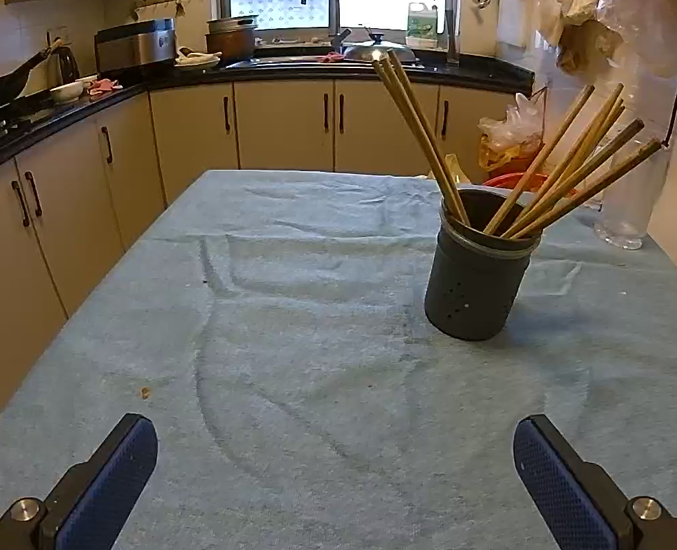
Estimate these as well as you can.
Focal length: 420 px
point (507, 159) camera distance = 120.9 centimetres
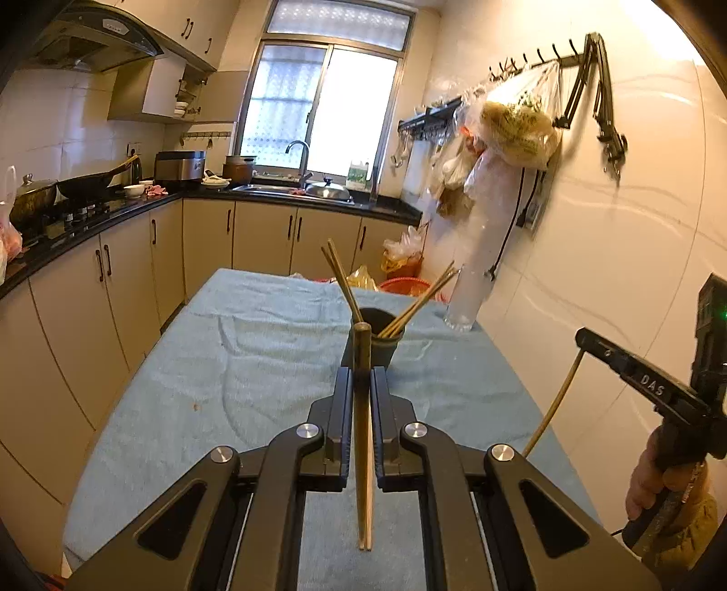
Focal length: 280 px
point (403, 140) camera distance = 170.9 centimetres
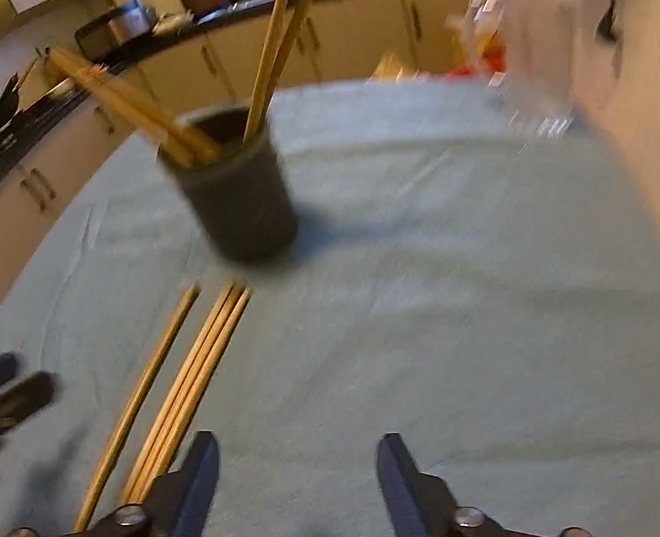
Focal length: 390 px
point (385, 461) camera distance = 10.4 centimetres
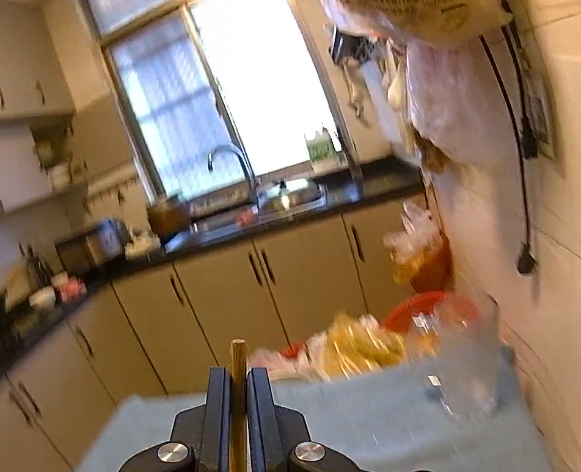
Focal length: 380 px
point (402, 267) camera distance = 122.0 centimetres
